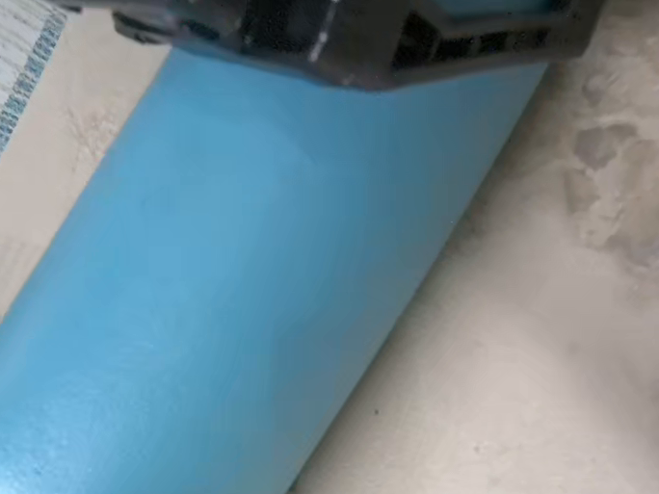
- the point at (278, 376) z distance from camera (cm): 16.0
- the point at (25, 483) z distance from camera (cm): 14.8
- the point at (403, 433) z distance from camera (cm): 19.4
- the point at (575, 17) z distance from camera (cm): 16.6
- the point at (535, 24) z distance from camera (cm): 15.3
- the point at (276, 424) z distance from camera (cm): 16.4
